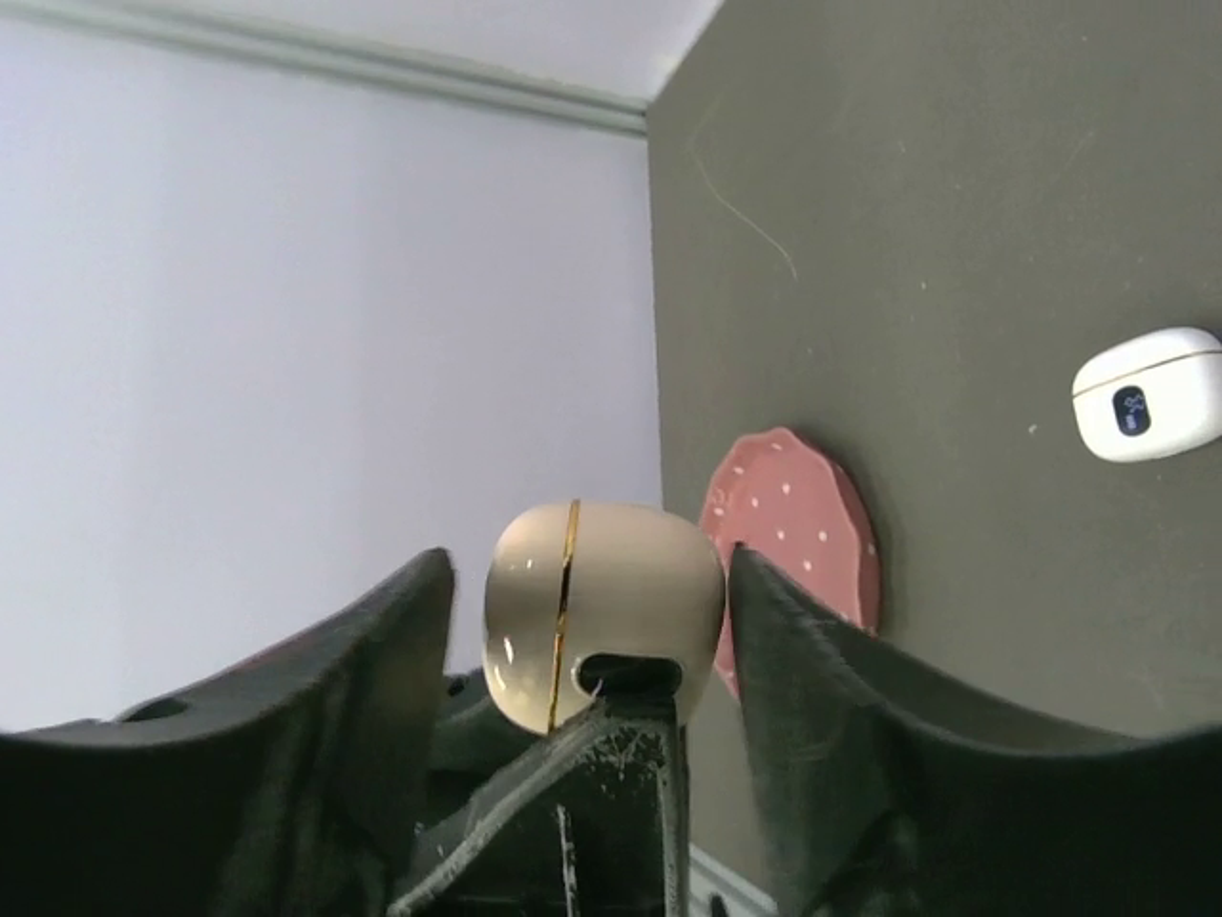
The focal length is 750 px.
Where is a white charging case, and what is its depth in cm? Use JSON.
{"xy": [1148, 396], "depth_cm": 26.9}
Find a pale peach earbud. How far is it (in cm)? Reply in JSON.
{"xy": [604, 600], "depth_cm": 12.8}
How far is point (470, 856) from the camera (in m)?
0.155
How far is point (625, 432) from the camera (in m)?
0.771
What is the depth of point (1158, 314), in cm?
28.9
